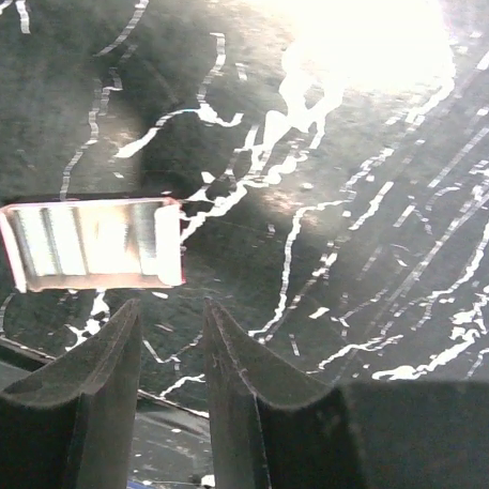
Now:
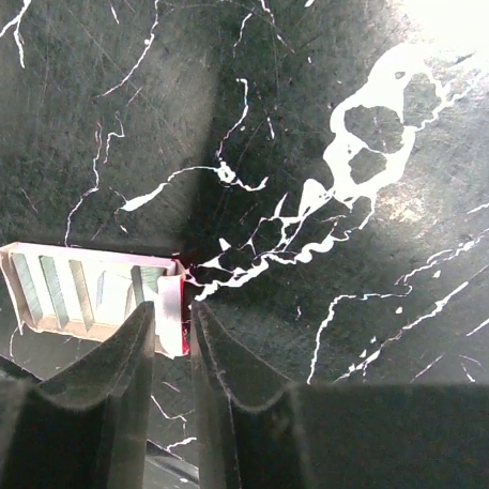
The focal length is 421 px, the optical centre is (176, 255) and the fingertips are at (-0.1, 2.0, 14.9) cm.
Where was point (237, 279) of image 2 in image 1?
[219, 208]
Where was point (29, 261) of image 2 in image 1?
[28, 218]
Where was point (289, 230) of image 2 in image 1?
[262, 157]
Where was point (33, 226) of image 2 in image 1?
[31, 185]
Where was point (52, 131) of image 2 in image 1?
[53, 90]
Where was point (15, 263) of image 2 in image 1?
[14, 221]
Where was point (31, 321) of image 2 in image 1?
[30, 281]
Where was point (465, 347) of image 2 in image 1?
[395, 236]
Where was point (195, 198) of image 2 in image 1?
[182, 138]
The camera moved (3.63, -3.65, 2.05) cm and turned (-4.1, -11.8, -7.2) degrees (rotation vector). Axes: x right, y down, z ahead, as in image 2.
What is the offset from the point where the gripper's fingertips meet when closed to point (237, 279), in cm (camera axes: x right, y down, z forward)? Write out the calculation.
Same point in image 1: (219, 208)
Lens distortion: small
Corrected for the turn = (219, 208) rotated by (4.1, 11.8, 7.2) degrees = (319, 186)
Disparity in y = 186 - 279 = -93 px
Pixels from centre = 186 - 255 = -69 px
Depth = (focal length * move down - pixels from centre * move ahead) / disparity = (421 * (-3.65) - (-69) * 2.05) / (-93) = (-1536.65 - (-141.45)) / (-93) = -1395.2 / (-93) = 15.0 cm
Right of the camera = (x - centre x) * depth / focal length = (237 - 176) * 15.0 / 421 = 2.2 cm
Down from the camera = (y - centre y) * depth / focal length = (279 - 255) * 15.0 / 421 = 0.9 cm
From the fingertips = (right, down, depth) - fingertips = (2.2, 0.9, 15.0) - (-0.1, 2.0, 14.9) = (2.3, -1.1, 0.1) cm
Between the fingers? maybe
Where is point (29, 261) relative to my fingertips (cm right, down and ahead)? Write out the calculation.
Same point in image 1: (28, 218)
Lens distortion: small
Corrected for the turn = (28, 218) rotated by (4.1, 11.8, 7.2) degrees = (126, 178)
Disparity in x = 126 - 29 = 97 px
Pixels from centre = 126 - 176 = -50 px
Depth = (focal length * move right - pixels from centre * move ahead) / disparity = (421 * 3.63 - (-50) * 2.05) / 97 = (1528.23 - (-102.5)) / 97 = 1630.73 / 97 = 16.8 cm
Right of the camera = (x - centre x) * depth / focal length = (29 - 176) * 16.8 / 421 = -5.9 cm
Down from the camera = (y - centre y) * depth / focal length = (261 - 255) * 16.8 / 421 = 0.2 cm
From the fingertips = (right, down, depth) - fingertips = (-5.9, 0.2, 16.8) - (-0.1, 2.0, 14.9) = (-5.8, -1.8, 1.9) cm
Between the fingers? no
